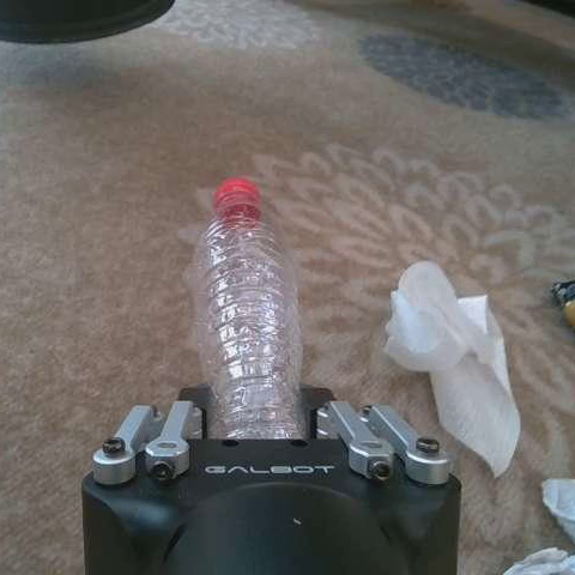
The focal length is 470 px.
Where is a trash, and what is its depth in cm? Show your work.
Position in the image: (445, 336)
Opposite edges: (400, 278), (519, 432)
Size in the image = √((519 − 400)² + (432 − 278)²) = 195 px
True size ≈ 10.7 cm
Distance from the camera = focal length × true size ÷ size in the image = 470 × 10.7 ÷ 195 = 25.8 cm
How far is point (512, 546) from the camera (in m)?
0.223
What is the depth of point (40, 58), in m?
0.555
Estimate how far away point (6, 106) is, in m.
0.454
